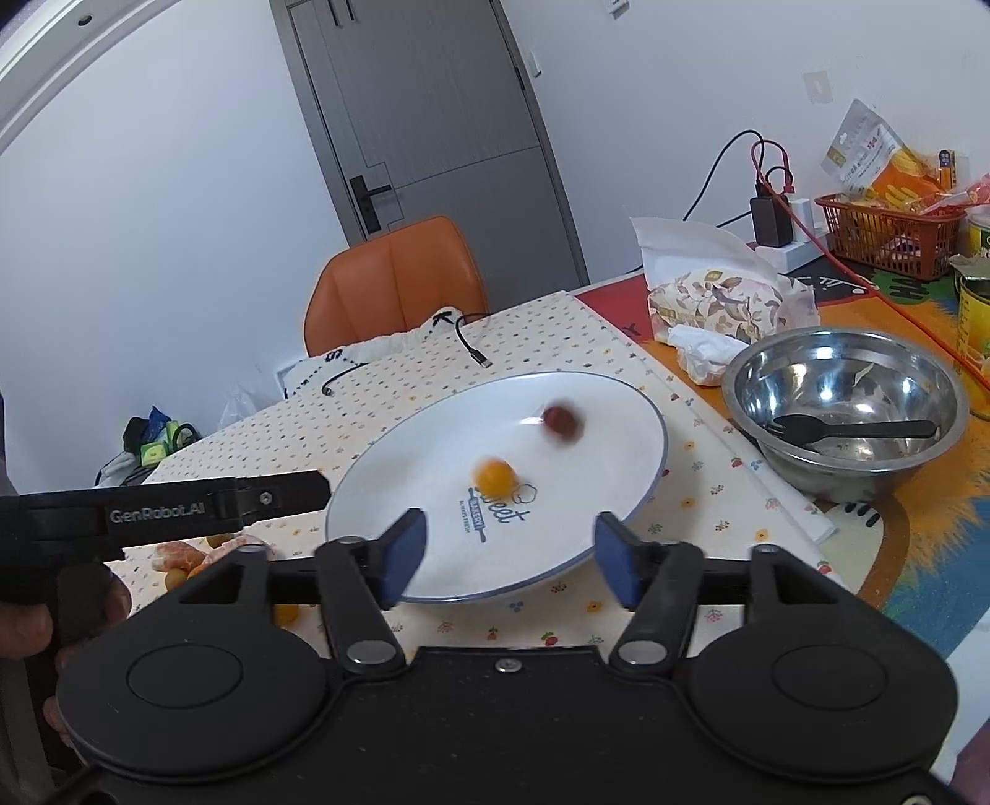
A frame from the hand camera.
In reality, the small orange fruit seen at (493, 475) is twenty-nine millimetres wide.
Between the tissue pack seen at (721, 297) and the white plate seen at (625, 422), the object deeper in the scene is the tissue pack.
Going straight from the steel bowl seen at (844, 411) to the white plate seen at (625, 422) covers one hundred forty-two millimetres.
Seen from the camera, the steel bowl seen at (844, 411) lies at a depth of two hundred twenty-eight millimetres.
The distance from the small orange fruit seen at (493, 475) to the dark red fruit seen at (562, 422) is sixty-three millimetres.
